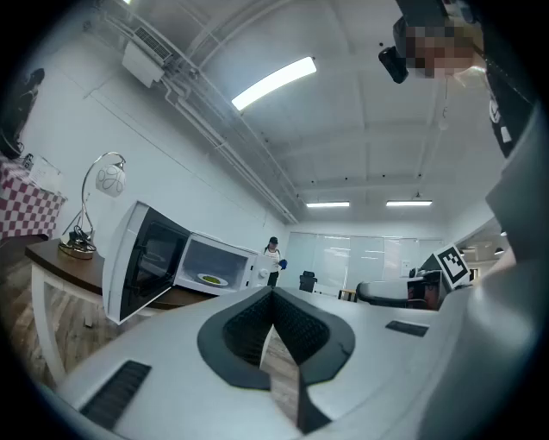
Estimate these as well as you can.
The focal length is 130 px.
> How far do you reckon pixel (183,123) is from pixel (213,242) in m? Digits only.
2.86
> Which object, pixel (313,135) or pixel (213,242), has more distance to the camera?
pixel (313,135)
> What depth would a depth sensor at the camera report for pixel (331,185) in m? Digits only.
3.75
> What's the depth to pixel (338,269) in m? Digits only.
3.55
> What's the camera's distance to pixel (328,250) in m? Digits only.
3.94
